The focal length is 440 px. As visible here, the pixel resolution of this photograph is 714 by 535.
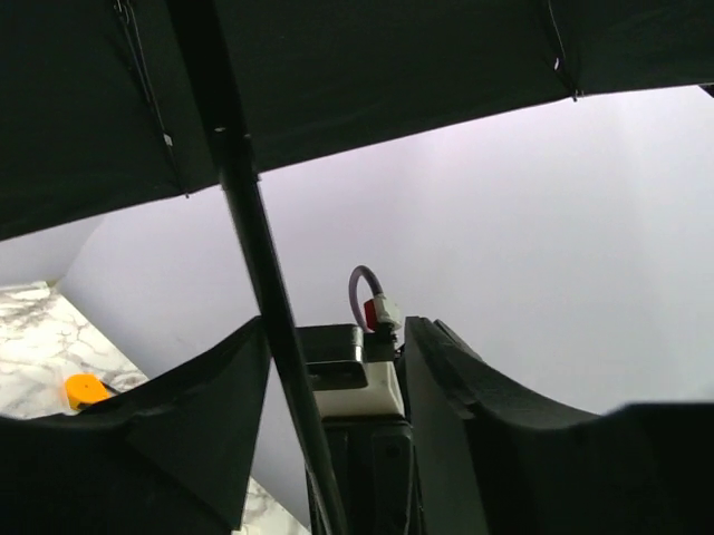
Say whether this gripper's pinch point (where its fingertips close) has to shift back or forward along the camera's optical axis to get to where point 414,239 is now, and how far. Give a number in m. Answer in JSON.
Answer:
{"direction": "forward", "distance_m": 0.562}

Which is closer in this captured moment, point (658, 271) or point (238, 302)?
point (658, 271)

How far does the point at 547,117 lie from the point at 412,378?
0.67m

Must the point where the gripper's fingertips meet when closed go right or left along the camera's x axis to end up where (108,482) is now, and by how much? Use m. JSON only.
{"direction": "left", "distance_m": 0.023}

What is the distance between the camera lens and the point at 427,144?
0.69 metres

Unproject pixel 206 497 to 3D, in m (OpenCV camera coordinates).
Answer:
(-0.027, 0.040, 0.076)

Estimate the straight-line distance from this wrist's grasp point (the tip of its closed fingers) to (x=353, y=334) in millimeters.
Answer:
88

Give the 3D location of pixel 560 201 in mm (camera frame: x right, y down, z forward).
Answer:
(313, -112, 679)

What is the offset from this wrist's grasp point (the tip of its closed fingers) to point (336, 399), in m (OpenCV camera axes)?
(-0.007, 0.053, 0.098)

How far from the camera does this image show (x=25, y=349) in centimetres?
64.9

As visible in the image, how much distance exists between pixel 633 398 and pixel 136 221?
913 millimetres

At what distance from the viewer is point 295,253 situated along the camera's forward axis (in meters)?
0.75

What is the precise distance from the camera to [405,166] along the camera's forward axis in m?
0.70

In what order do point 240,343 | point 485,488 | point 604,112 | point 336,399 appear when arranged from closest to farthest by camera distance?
point 485,488 → point 240,343 → point 336,399 → point 604,112

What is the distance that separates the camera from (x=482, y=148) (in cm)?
68.5

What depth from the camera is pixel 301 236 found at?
29.18 inches

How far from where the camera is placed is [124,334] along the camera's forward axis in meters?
0.81

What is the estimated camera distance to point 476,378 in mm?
91

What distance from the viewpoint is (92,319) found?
2.638ft

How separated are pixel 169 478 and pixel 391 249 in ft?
2.18

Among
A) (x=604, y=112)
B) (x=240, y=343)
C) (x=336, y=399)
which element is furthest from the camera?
(x=604, y=112)

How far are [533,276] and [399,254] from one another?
21.6 cm

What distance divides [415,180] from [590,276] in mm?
316

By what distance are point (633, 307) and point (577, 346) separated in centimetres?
10.4

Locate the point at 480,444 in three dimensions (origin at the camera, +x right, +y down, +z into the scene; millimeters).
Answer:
(17, 24, 62)

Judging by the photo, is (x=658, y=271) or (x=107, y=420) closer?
(x=107, y=420)

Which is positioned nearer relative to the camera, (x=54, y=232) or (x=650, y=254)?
(x=650, y=254)
